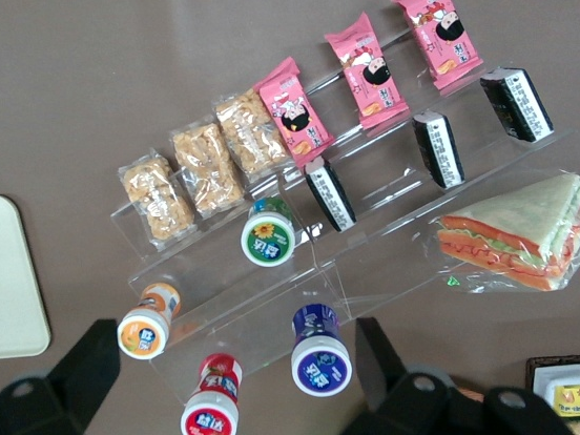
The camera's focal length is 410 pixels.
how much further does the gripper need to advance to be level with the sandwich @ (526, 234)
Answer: approx. 17 cm
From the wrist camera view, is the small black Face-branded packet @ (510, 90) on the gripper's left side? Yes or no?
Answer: no
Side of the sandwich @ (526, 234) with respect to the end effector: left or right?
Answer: right
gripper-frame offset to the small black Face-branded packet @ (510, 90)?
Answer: right by 25 cm, then up by 11 cm, then forward by 26 cm
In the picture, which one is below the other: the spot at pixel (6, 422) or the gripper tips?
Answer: the spot at pixel (6, 422)
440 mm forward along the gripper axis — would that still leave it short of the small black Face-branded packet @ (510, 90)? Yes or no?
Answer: no
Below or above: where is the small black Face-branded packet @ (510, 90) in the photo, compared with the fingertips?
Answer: above
